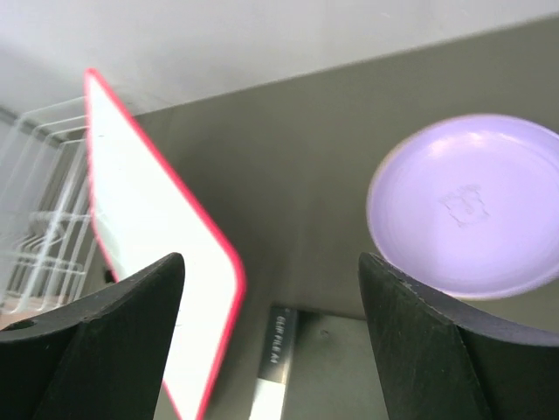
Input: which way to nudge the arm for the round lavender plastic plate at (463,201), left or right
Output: Going by the photo, right.
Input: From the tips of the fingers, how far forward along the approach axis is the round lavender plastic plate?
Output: 16.2 centimeters along the approach axis.
